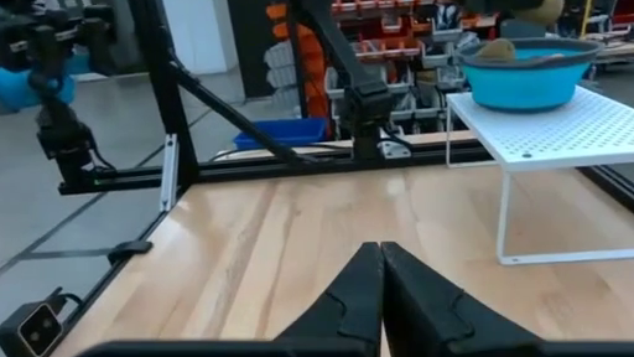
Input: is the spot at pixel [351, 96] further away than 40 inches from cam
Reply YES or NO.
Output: NO.
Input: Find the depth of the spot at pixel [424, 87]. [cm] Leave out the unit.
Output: 238.0
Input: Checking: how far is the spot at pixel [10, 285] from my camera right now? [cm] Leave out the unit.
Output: 205.6
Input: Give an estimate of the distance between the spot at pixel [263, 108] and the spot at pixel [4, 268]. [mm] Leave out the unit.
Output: 2288
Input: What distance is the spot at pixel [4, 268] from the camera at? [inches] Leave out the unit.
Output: 87.0
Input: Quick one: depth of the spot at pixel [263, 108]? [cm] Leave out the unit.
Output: 380.5
